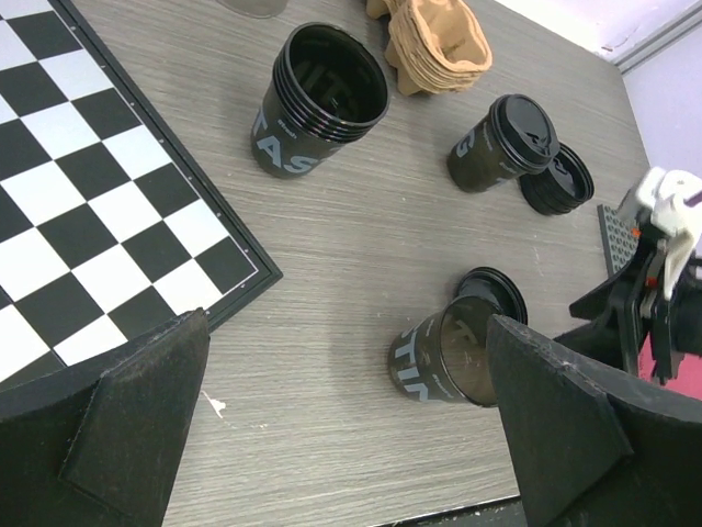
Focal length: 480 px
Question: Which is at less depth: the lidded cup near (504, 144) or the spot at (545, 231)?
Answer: The lidded cup near (504, 144)

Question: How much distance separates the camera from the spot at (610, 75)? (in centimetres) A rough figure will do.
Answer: 89 centimetres

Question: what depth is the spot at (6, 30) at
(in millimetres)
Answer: 333 millimetres

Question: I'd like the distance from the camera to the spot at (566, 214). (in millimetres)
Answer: 659 millimetres

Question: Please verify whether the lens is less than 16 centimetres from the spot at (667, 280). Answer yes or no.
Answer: No

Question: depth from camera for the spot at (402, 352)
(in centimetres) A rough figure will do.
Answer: 40 centimetres

